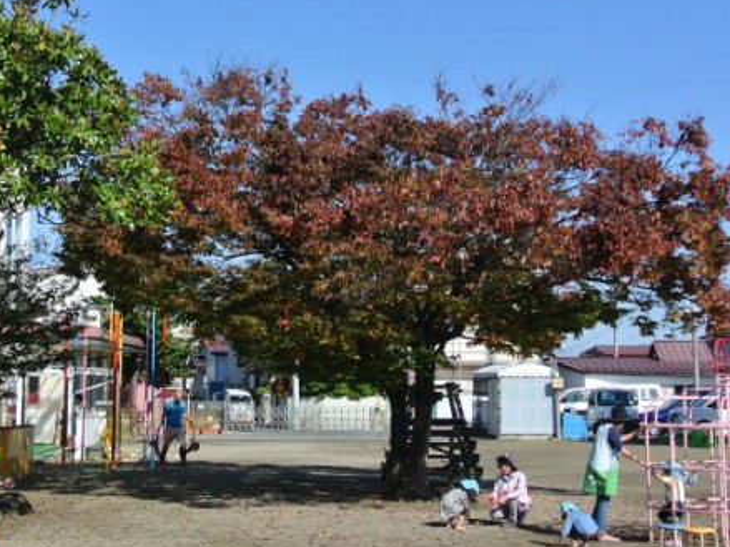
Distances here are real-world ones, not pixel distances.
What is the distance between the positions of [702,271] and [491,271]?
10.0 ft

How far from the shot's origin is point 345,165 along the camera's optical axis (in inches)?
656

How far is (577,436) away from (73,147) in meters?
32.8

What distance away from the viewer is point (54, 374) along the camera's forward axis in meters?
33.5

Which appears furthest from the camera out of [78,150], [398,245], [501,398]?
[501,398]

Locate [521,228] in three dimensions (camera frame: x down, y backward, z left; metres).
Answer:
(-0.63, -15.71, -2.17)

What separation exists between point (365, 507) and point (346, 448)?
18.2 metres

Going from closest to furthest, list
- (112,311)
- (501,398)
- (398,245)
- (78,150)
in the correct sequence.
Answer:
(78,150) < (398,245) < (112,311) < (501,398)

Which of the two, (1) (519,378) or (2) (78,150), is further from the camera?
(1) (519,378)

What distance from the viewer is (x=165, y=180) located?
13.5m

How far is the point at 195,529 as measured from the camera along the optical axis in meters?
14.4

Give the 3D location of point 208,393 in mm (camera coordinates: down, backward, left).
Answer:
(7274, -66605, 9489)

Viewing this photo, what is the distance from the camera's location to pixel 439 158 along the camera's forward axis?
16732 mm

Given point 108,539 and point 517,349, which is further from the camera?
point 517,349

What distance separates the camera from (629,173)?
53.4 feet

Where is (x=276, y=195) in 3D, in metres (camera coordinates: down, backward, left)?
(-1.18, -16.64, 1.33)

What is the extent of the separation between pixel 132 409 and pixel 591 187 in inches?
1002

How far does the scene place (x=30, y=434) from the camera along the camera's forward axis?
21905 millimetres

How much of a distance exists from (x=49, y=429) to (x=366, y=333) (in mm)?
19573

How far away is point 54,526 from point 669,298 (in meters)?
9.85

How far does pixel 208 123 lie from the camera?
17145 millimetres

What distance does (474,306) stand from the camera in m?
16.7

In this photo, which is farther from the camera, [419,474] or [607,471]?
[419,474]
